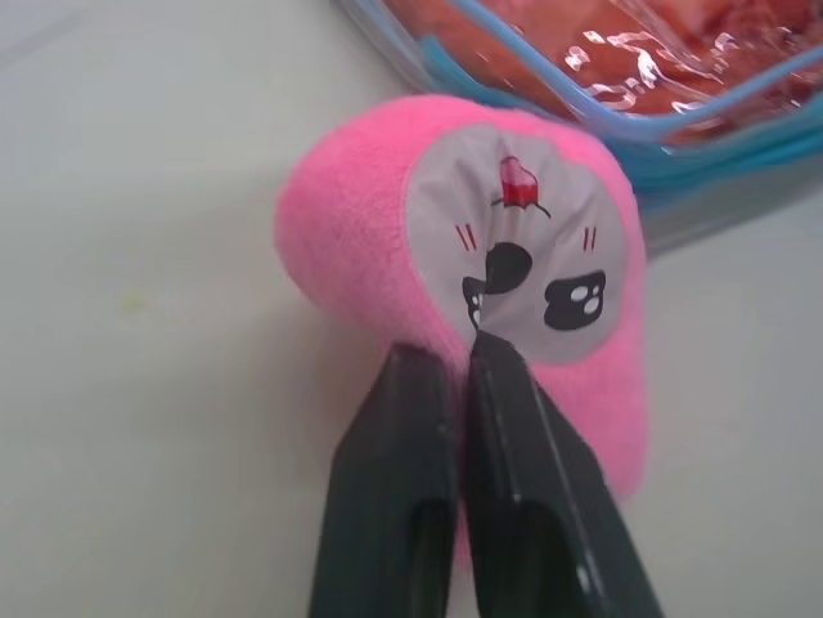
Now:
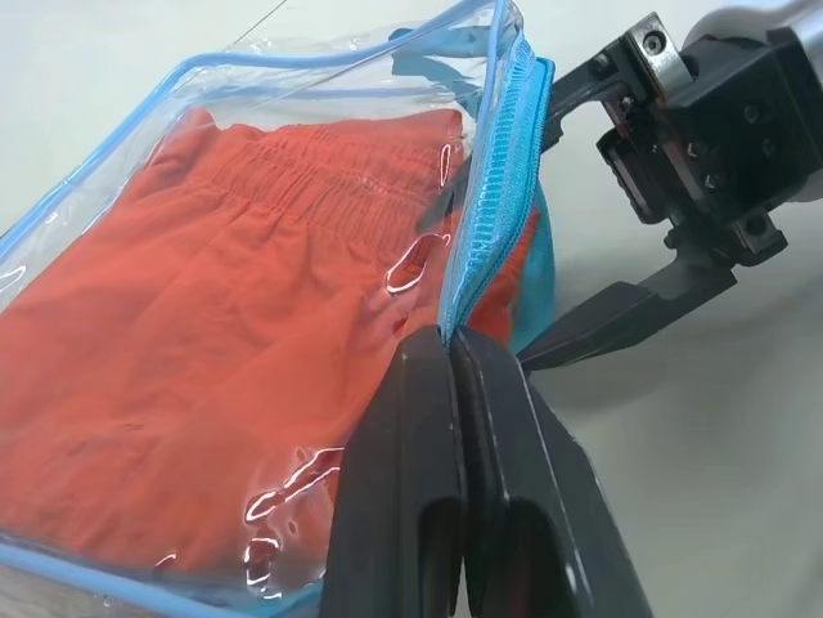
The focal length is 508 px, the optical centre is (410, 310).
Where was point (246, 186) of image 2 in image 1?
out of view
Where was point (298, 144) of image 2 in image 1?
out of view
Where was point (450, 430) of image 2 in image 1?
on the gripper
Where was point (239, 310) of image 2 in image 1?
out of view
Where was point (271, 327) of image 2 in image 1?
out of view
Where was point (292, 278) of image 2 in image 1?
out of view
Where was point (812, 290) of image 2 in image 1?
out of view
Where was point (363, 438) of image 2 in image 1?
on the gripper
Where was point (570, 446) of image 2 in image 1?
on the gripper
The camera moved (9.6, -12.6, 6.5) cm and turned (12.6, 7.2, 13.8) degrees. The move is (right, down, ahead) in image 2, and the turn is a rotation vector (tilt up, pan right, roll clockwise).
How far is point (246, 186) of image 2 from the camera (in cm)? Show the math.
In image 1: out of view, so can't triangulate
Depth: about 20.0 cm
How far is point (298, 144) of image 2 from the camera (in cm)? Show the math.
In image 1: out of view, so can't triangulate
Depth: about 20.8 cm
